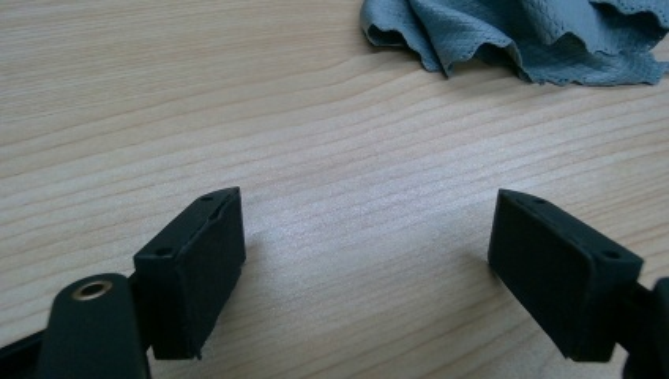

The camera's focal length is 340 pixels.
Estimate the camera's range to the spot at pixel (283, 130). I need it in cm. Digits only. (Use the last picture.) 13
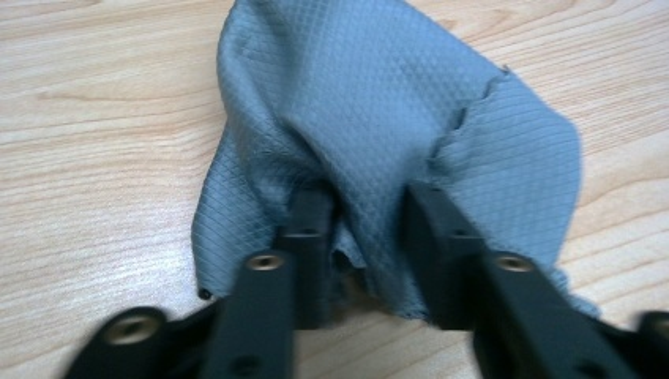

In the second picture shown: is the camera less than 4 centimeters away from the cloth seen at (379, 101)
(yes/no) no
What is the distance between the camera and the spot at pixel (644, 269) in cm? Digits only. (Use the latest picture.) 12
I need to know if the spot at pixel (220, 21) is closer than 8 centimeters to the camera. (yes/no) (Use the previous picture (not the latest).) no
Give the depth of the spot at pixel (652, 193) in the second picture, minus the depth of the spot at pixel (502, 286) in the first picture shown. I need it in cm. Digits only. 3
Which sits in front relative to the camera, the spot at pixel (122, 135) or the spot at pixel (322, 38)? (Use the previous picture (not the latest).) spot at pixel (122, 135)
